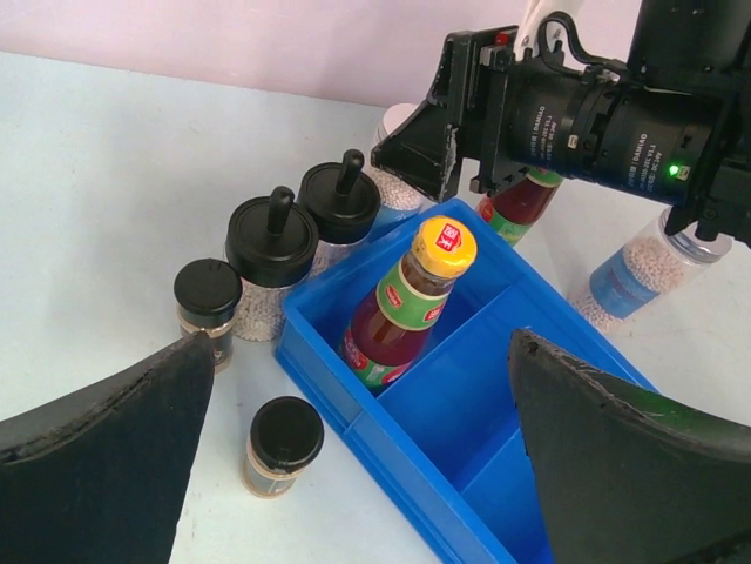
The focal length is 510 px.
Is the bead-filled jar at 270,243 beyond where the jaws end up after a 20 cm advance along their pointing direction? no
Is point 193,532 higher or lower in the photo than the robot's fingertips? lower
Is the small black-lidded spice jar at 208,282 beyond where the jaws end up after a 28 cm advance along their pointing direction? no
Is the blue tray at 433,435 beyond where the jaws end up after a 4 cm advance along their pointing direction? yes
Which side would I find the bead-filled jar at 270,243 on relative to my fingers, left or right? left
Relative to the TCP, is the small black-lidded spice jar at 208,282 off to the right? no
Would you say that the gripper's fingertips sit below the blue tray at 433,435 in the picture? no
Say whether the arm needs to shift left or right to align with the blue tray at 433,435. right
